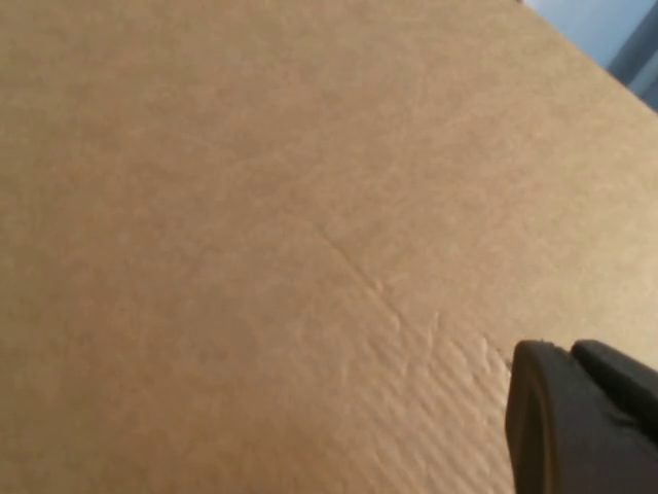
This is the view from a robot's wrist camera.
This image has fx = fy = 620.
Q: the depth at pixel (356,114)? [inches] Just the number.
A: 8.0
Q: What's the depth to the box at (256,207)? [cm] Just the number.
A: 17.2
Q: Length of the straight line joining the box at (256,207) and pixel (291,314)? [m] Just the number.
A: 0.034
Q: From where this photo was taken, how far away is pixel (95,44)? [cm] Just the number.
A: 19.0
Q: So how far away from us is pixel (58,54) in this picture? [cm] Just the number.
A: 18.5
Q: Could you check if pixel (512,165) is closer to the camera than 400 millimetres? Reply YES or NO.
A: YES.
